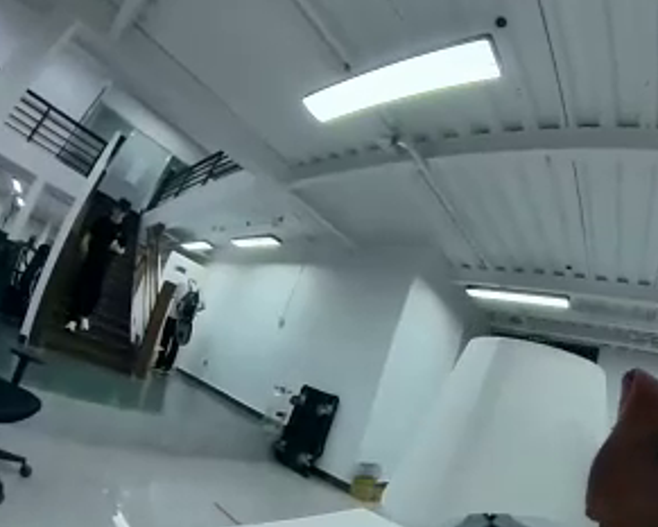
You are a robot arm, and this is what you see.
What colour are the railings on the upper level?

The railings are black.

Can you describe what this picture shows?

It shows a tilted view of a spacious white room with a shiny floor, a person in dark clothes on a staircase at the left, bright ceiling lights, a black case-like object near the wall, and a large white object close to the camera.

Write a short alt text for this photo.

Tilted wide-angle view of a large white indoor space with a staircase and bright ceiling lights.

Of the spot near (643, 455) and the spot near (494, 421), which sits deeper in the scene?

the spot near (494, 421)

